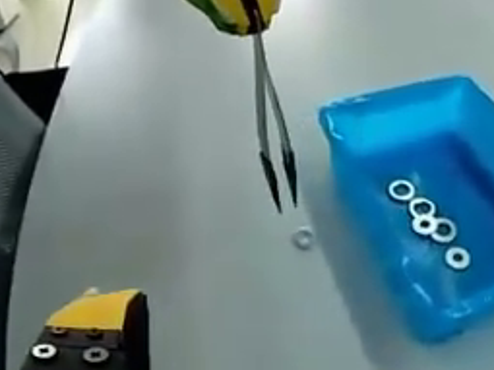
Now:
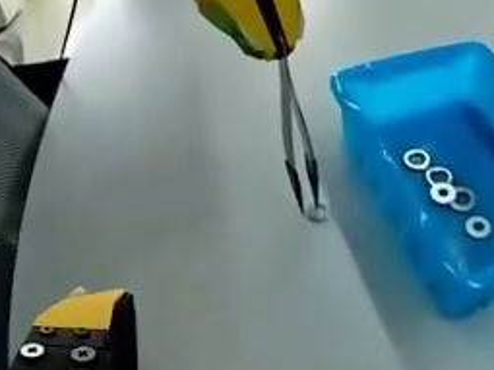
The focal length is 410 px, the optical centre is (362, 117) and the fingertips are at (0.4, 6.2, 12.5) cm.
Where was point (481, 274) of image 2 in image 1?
[459, 303]
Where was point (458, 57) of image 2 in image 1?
[445, 91]
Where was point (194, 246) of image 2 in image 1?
[186, 262]
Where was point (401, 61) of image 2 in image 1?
[390, 94]
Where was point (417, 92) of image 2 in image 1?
[404, 124]
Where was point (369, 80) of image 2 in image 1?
[357, 112]
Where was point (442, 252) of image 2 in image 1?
[422, 282]
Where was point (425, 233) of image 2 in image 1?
[406, 263]
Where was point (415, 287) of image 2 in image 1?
[395, 314]
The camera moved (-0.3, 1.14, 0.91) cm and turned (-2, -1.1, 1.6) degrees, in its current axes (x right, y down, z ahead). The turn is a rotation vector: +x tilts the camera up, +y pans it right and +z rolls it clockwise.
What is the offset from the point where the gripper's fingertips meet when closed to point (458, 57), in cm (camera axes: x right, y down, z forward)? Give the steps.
In image 1: (445, 91)
Lens distortion: too large to triangulate
Estimated depth ≈ 29.8 cm
Right of the camera ≈ 7.1 cm
Down from the camera ≈ -4.5 cm
Offset = (right, down, depth) - fingertips = (7.1, -4.5, 29.8) - (0.4, 6.2, 12.5) = (6.7, -10.7, 17.3) cm
Between the fingers? no
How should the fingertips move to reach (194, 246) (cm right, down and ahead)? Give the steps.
In image 1: (186, 262)
Lens distortion: too large to triangulate
Estimated depth ≈ 22.4 cm
Right of the camera ≈ -10.1 cm
Down from the camera ≈ 7.8 cm
Offset = (right, down, depth) - fingertips = (-10.1, 7.8, 22.4) - (0.4, 6.2, 12.5) = (-10.5, 1.6, 9.9) cm
Between the fingers? no
